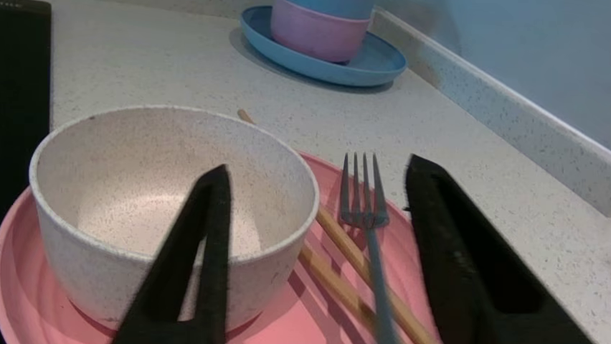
what is distance of pixel (x=520, y=202) to the camera
Answer in cm. 38.4cm
What distance is pixel (x=576, y=199) from the camera at, in cm? 42.0cm
So how far away from us is pixel (x=150, y=161) in this picture, in cm? 24.1cm
Is pixel (x=54, y=313) farther from the camera than pixel (x=37, y=28), or is it the other way around? pixel (x=37, y=28)
